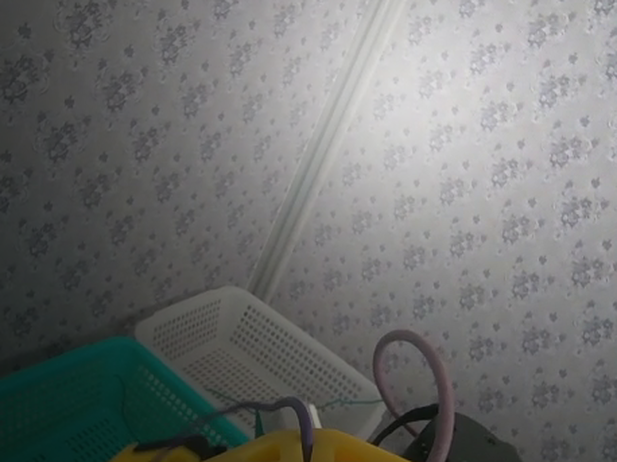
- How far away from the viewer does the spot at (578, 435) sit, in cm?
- roughly 77.6 cm
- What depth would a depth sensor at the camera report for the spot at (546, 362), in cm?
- roughly 79.5 cm
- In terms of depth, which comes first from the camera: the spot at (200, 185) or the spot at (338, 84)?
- the spot at (200, 185)
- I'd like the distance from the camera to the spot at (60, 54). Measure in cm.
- roughly 53.4 cm
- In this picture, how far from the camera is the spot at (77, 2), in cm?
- roughly 52.0 cm
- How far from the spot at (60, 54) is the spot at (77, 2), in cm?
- roughly 5.4 cm
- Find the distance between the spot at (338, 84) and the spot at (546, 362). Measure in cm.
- roughly 56.2 cm
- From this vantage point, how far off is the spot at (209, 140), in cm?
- roughly 76.6 cm
